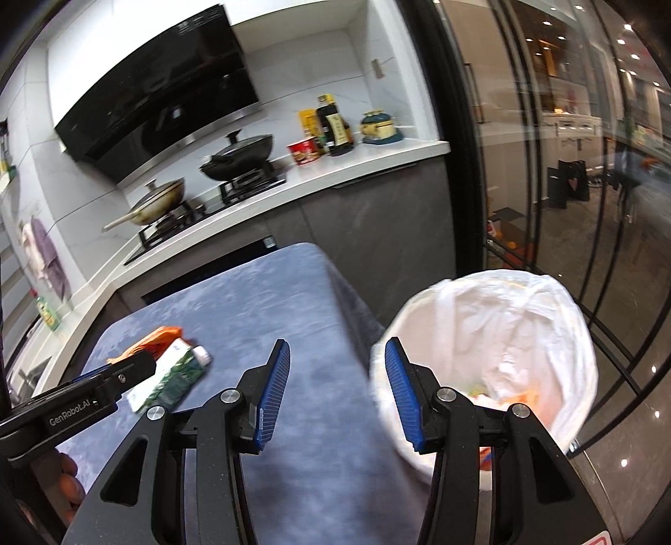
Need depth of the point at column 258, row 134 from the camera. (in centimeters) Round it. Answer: approximately 108 cm
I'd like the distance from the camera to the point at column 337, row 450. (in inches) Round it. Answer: approximately 8 in
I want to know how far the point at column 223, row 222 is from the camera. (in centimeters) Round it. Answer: approximately 73 cm
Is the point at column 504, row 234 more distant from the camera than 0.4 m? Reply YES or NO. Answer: YES
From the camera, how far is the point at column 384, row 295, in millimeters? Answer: approximately 1010 mm
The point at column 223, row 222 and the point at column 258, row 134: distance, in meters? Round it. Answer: approximately 0.65 m
